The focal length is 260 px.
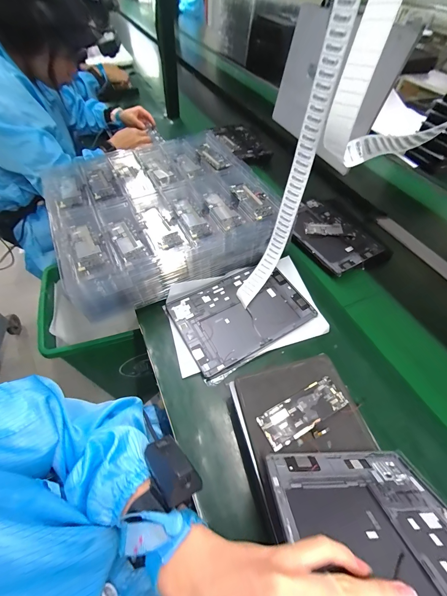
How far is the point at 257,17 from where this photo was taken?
1.419 meters

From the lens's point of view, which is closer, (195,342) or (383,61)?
(195,342)

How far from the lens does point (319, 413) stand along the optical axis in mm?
348

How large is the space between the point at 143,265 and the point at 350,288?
0.443m

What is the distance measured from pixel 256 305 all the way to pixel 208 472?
29.1cm

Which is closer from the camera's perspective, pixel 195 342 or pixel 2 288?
pixel 195 342

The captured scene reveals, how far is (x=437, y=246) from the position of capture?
96.7 centimetres

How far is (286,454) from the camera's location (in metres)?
0.316

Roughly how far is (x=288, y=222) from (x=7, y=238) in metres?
0.937

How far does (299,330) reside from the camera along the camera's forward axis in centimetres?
48.8

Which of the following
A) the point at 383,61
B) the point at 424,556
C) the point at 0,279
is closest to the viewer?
the point at 424,556

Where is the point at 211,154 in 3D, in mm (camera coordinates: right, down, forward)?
(-30, -365, 657)

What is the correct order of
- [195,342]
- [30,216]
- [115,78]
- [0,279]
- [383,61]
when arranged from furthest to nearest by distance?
1. [0,279]
2. [115,78]
3. [30,216]
4. [383,61]
5. [195,342]

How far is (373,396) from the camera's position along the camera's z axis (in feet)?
1.429

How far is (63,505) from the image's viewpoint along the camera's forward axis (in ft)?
0.797

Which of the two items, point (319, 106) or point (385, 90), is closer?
point (319, 106)

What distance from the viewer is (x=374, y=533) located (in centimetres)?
23.2

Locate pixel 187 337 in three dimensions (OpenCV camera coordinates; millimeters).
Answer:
(-66, 73, 470)

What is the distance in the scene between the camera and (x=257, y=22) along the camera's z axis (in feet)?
4.614

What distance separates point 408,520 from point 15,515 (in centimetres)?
34.4

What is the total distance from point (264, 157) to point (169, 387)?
32.57 inches

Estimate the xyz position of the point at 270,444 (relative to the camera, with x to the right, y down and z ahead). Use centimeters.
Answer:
(6.0, 18.4, 32.5)

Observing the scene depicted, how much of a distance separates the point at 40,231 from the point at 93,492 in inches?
30.93
